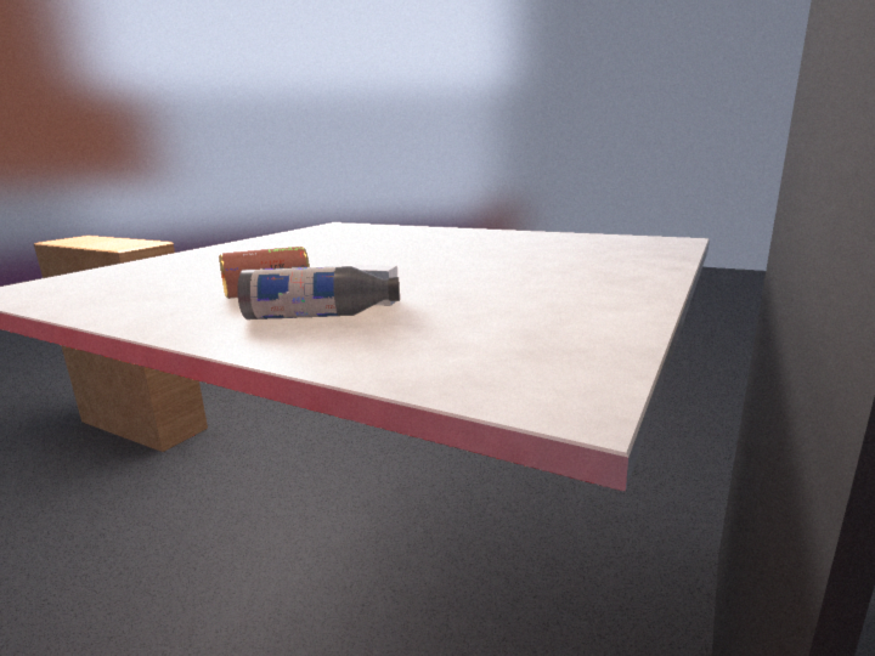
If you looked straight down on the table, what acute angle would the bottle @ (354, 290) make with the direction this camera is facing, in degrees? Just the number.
88
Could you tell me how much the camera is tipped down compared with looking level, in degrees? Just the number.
18
